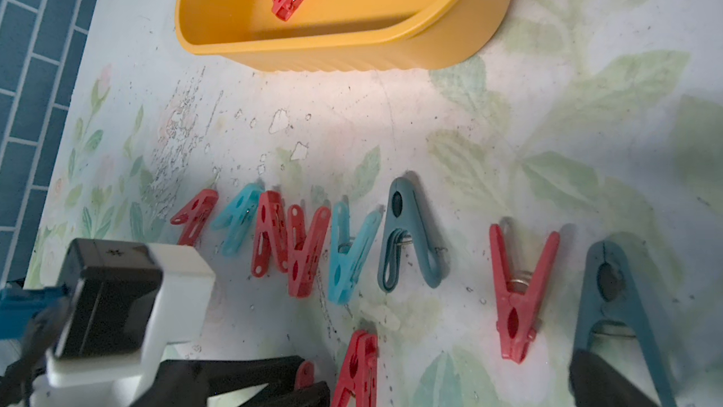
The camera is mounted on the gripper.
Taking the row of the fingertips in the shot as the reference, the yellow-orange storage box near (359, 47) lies above it.
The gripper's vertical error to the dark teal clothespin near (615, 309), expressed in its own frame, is 2.8 cm down.
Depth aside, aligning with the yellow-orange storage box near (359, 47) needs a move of 1.0 cm left and 4.9 cm up.
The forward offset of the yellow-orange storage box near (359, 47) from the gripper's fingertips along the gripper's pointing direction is 12.4 cm.
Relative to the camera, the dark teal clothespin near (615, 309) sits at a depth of 14.8 cm.
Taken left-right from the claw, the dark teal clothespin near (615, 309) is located 9.2 cm right.
